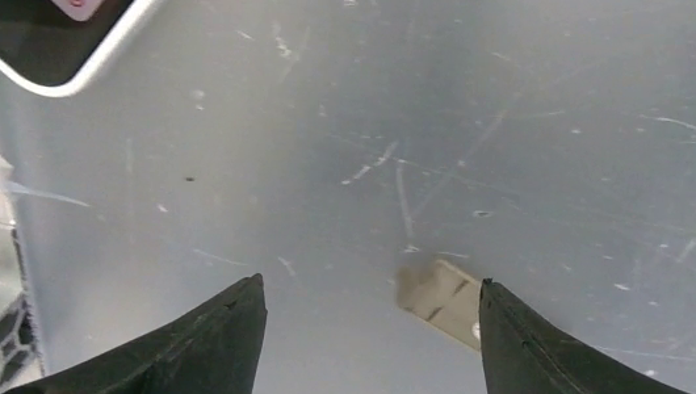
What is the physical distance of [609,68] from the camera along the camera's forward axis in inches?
5.31

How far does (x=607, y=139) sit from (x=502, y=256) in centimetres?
4.6

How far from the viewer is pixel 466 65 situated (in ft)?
0.46

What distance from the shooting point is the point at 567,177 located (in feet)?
0.50

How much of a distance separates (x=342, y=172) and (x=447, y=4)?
5.4cm

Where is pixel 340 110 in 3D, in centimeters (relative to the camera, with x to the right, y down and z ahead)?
(-0.2, -2.3, 15.4)

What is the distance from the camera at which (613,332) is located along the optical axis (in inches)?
6.86

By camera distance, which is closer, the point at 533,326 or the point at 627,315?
the point at 533,326

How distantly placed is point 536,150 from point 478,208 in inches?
0.92

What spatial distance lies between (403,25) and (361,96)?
22mm

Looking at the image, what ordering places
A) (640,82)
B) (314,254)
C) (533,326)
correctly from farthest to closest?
1. (314,254)
2. (640,82)
3. (533,326)

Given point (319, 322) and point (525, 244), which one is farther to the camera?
point (319, 322)

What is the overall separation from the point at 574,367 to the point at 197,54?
0.393 feet

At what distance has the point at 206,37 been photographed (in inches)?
5.96

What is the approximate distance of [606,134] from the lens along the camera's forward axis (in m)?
0.14

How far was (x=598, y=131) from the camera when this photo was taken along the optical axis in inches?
5.64

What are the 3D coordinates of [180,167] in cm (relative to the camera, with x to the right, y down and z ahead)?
(-4.9, -0.9, 17.3)

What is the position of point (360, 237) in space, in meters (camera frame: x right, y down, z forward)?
(0.004, 0.012, 0.174)

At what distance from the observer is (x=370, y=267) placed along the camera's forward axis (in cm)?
17.9

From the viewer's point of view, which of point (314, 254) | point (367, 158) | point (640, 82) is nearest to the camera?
point (640, 82)

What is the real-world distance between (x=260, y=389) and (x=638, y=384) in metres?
0.17

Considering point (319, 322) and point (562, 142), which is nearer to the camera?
point (562, 142)

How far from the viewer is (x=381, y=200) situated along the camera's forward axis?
16.6 centimetres
